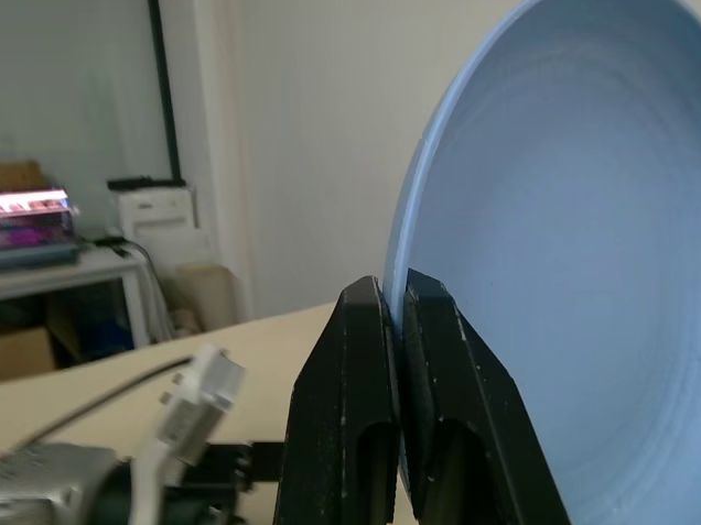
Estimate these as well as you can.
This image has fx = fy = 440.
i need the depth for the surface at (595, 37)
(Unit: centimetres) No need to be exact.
13

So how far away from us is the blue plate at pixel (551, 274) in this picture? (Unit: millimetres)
136

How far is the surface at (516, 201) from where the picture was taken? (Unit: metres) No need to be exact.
0.13

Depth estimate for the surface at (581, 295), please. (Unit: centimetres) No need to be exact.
14

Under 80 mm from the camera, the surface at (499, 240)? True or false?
false

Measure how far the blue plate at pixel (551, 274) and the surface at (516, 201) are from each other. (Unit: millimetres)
27

